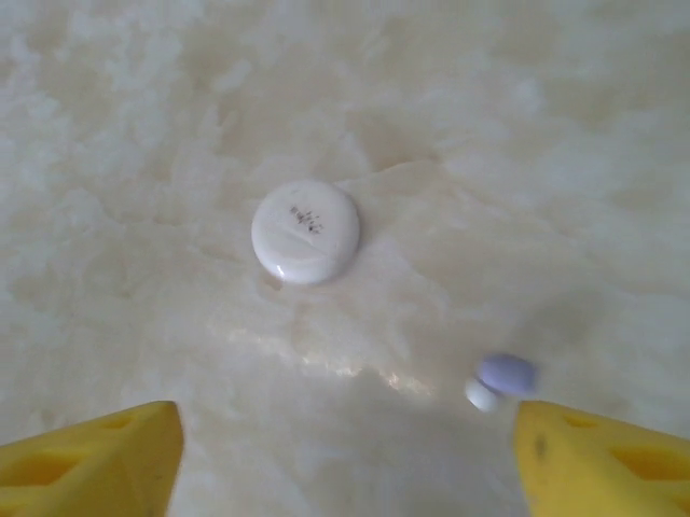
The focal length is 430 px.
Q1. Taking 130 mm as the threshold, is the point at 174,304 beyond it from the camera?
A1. Yep

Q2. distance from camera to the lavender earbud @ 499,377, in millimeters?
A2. ~164 mm

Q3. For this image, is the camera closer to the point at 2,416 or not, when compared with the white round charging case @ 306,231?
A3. Nope

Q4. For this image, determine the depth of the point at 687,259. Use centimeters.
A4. ~16.9 cm

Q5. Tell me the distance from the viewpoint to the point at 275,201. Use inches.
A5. ~7.7 in

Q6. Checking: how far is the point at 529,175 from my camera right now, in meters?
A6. ~0.191 m

